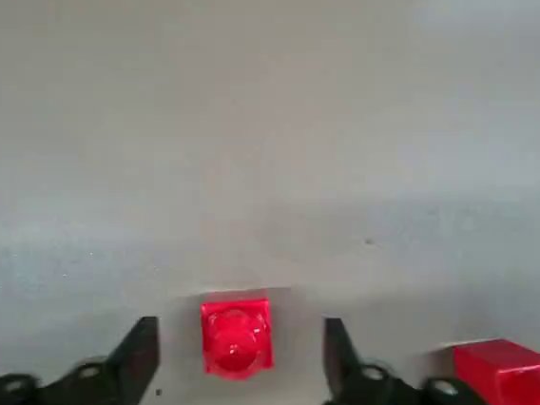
| more remote of the surface at x=378, y=90 and the small red plastic block at x=236, y=330 | the surface at x=378, y=90 |
| 3D dist the surface at x=311, y=325 to the small red plastic block at x=236, y=330 | 0.059 meters |
| distance from the surface at x=293, y=384 to the surface at x=279, y=56 | 0.188 meters |
| camera range to the surface at x=293, y=384 | 0.198 meters |
| spatial distance the surface at x=378, y=289 to the surface at x=378, y=90 | 0.116 meters |
| depth to the surface at x=311, y=325 | 0.203 meters |
| viewer distance to the surface at x=318, y=52 | 0.223 meters |
| the surface at x=526, y=162 to the surface at x=318, y=52 dist | 0.139 meters |
